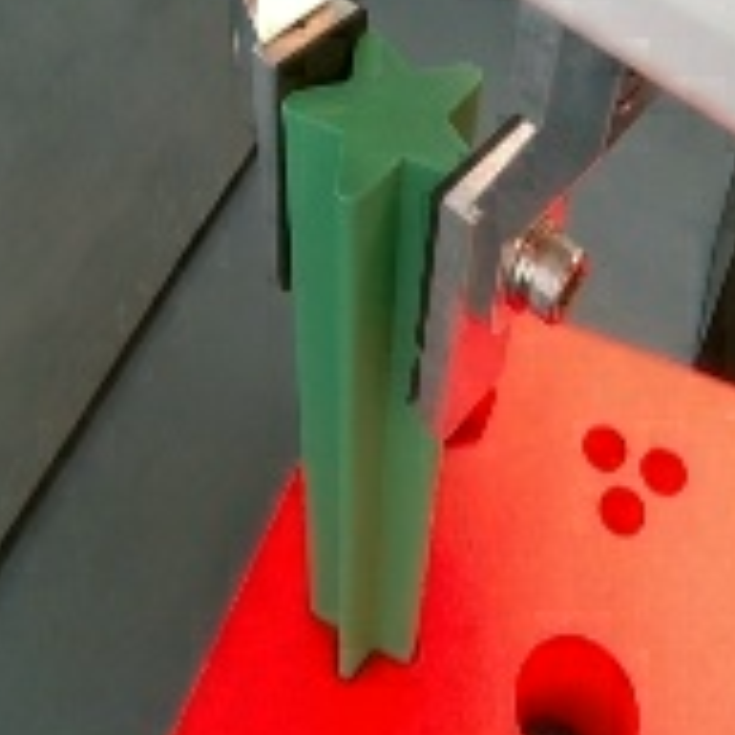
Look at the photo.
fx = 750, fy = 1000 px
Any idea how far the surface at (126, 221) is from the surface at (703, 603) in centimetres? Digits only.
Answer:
28.9
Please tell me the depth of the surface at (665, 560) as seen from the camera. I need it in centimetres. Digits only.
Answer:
24.1
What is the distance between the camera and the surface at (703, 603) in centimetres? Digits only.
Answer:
23.2
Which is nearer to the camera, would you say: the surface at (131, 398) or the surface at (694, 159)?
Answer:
surface at (131, 398)
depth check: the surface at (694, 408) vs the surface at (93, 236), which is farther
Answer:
surface at (93, 236)
